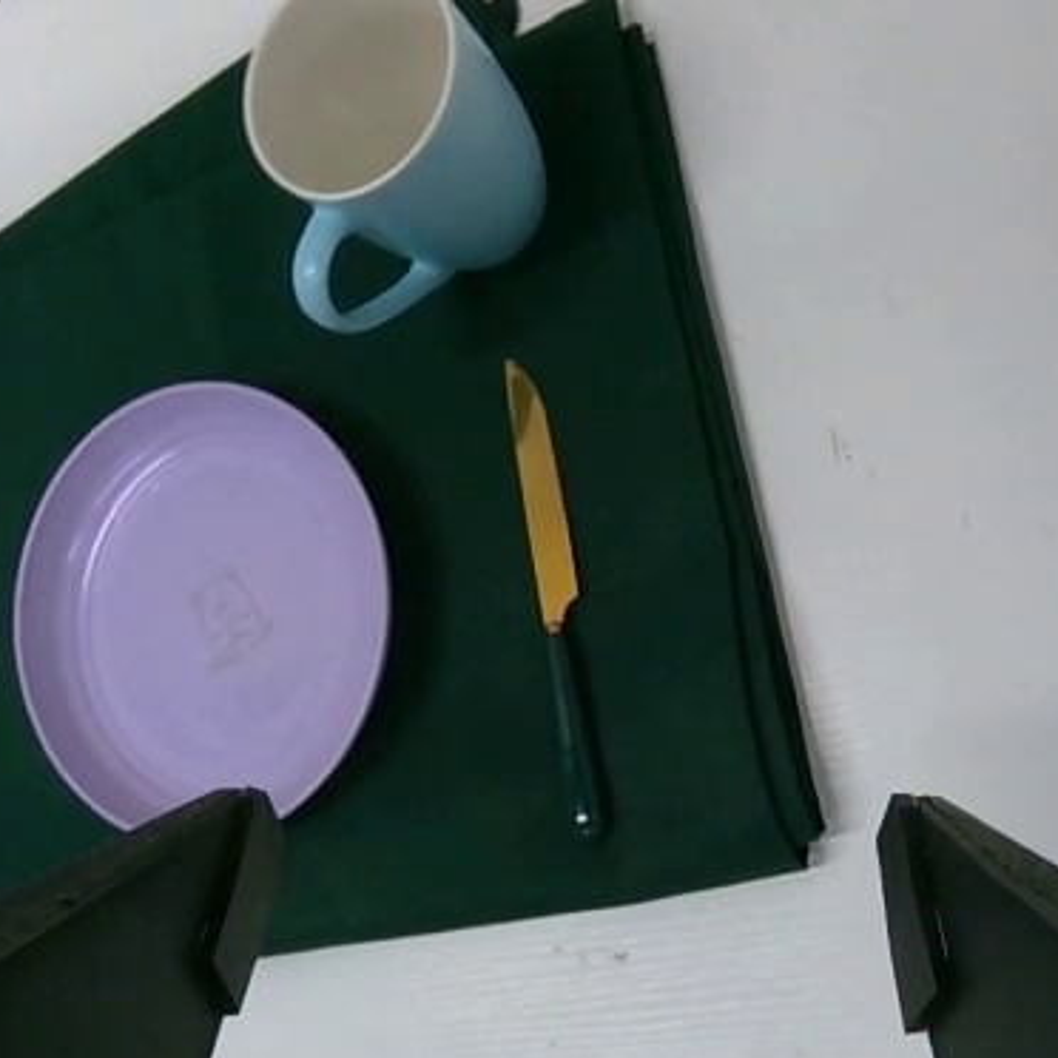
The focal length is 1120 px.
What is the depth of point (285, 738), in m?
0.483
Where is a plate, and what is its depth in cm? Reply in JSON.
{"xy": [203, 581], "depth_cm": 50.2}
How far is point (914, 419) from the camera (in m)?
0.406
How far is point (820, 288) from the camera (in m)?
0.419
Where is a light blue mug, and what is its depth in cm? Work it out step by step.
Pixel: (385, 115)
Opposite edges: (276, 180), (522, 109)
Apparent size = sqrt((522 - 276)^2 + (180 - 109)^2) = 256 px
Actual size: about 9.2 cm
Depth = focal length * actual size / apparent size = 1120 * 9.2 / 256 = 40.2 cm
